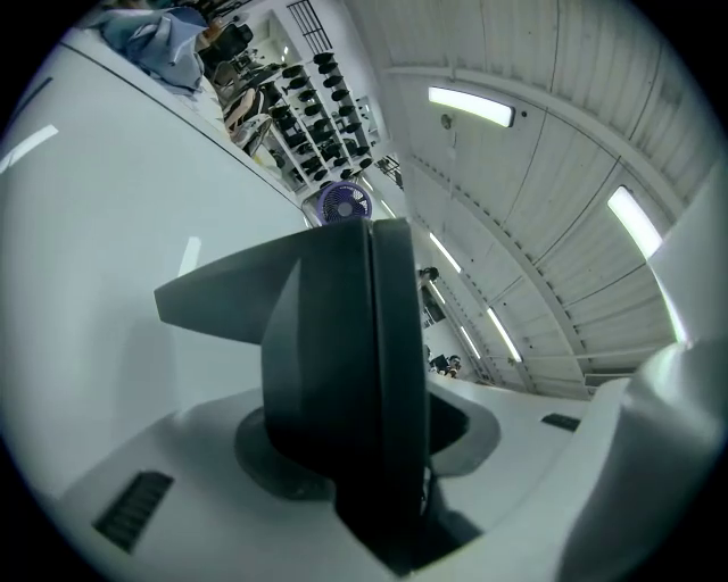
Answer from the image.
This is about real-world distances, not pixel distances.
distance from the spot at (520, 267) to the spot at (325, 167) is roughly 3.36 metres
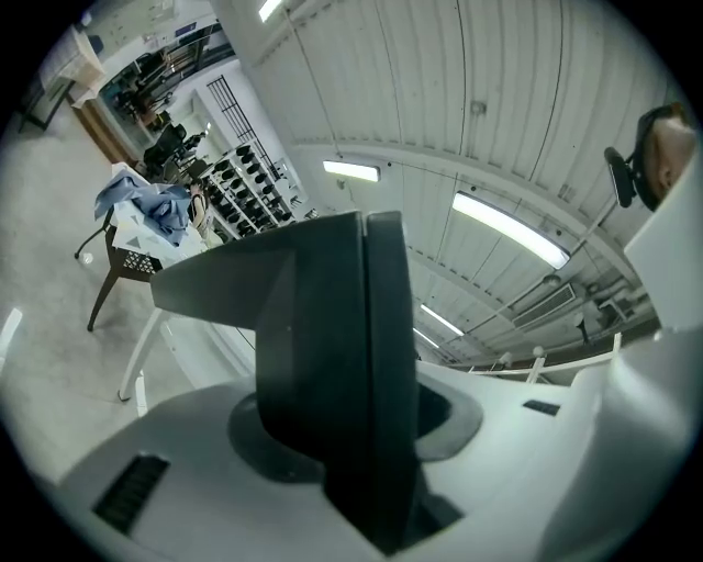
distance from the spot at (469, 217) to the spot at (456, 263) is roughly 0.96 metres
